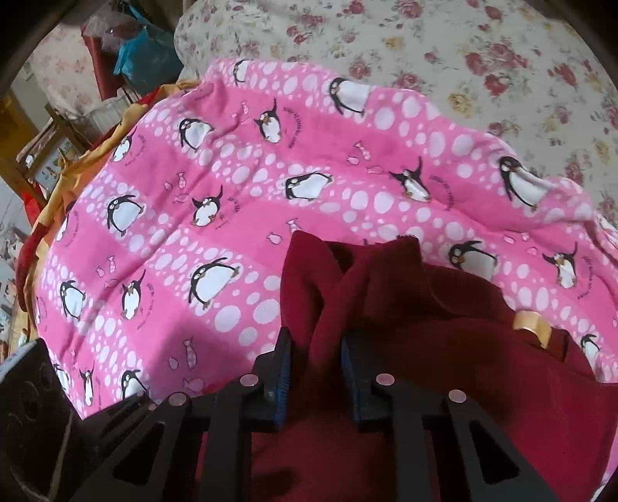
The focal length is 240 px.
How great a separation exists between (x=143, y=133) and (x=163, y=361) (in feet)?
0.996

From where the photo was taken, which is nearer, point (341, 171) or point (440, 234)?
point (440, 234)

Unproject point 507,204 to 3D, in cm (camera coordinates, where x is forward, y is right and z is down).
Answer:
(15.1, 17.5, -6.2)

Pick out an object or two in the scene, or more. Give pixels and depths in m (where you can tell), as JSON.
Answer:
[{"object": "red garment", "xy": [443, 347]}, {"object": "penguin blanket", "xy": [231, 193], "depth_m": 0.265}]

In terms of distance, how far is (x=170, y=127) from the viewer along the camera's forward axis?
0.784ft

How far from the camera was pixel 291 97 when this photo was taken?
228 millimetres

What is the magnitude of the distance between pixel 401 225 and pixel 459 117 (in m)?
0.127

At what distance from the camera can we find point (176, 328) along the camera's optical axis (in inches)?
7.19

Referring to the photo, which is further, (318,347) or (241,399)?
(318,347)

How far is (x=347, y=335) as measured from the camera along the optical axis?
0.354ft

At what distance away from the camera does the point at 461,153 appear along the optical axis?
0.516 feet

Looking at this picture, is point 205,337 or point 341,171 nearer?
point 205,337

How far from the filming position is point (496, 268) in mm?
172

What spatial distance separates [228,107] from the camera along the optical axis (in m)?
0.271

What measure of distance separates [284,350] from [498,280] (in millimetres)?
198

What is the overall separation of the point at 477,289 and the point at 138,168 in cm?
39.7

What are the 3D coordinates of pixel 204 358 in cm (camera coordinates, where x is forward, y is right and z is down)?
(16.6, -8.4, 6.7)

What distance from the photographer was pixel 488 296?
0.149 meters
